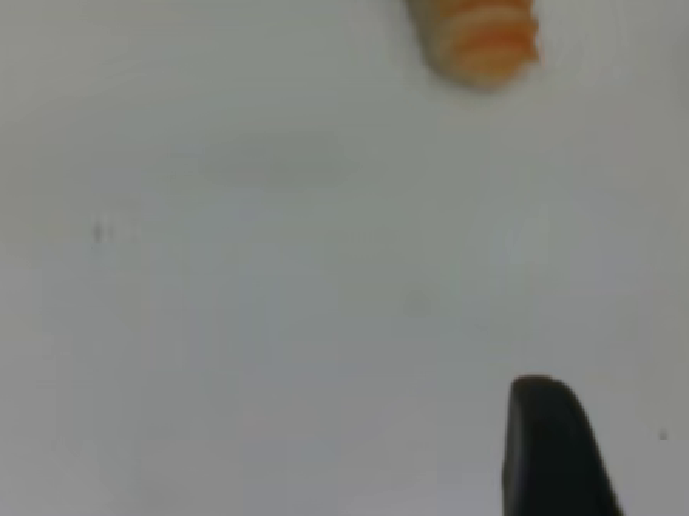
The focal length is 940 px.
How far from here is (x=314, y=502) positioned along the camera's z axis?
1.487ft

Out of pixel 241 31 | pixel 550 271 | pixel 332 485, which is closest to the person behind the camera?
pixel 332 485

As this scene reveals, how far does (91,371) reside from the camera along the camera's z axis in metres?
0.47

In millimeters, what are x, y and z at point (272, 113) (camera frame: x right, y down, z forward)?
(-39, -79, 515)

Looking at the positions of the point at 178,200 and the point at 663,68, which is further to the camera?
the point at 663,68

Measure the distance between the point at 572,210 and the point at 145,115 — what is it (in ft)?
0.77

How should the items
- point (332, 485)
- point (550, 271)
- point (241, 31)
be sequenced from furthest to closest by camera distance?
point (241, 31), point (550, 271), point (332, 485)

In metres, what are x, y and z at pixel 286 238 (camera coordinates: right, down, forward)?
(-0.030, -0.010, 0.493)

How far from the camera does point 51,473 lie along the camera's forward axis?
0.45 m

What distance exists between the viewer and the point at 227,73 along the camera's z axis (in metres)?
0.52

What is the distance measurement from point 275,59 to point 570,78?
0.544 ft

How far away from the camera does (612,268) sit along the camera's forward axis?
0.50m

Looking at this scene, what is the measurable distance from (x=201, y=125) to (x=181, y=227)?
59mm

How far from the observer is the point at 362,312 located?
48.2 cm

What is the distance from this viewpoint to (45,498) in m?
0.45

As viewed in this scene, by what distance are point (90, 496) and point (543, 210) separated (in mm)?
269

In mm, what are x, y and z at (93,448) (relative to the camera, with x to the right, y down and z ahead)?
(-119, 91, 457)

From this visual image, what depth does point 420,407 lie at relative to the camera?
469mm

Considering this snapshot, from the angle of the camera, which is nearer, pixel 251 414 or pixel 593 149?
pixel 251 414

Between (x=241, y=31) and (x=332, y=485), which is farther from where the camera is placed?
(x=241, y=31)

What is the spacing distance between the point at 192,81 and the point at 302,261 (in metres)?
0.12

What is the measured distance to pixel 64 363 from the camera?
46.8cm

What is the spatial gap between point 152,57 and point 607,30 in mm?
258
